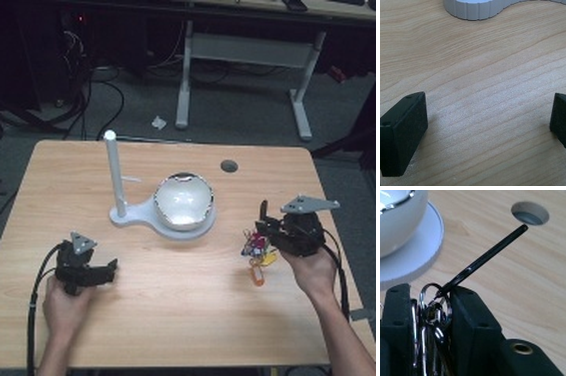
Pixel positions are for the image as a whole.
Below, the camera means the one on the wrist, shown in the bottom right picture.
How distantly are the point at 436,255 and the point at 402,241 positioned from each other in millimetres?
67

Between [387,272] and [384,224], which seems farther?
[387,272]

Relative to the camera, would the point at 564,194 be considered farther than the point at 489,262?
Yes

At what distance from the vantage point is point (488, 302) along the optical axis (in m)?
0.277

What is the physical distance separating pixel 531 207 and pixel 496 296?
0.175 meters

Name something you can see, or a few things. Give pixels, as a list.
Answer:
- thin black rod [484, 260]

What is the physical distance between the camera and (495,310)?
273 mm

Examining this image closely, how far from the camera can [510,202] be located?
1.267 feet

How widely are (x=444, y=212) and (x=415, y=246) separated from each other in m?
0.088

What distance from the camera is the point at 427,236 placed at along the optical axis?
0.298 metres

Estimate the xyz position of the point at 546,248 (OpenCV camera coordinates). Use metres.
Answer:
(0.084, -0.041, 0.344)

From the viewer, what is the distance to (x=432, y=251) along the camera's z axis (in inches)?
11.24

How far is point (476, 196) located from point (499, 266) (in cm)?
12.7

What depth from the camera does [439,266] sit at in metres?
0.292

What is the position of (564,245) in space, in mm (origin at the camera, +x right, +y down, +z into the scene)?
(106, -44, 353)

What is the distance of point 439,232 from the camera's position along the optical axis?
306 mm

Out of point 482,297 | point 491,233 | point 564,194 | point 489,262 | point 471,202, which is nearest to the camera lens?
point 482,297

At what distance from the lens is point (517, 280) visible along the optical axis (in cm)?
30.3
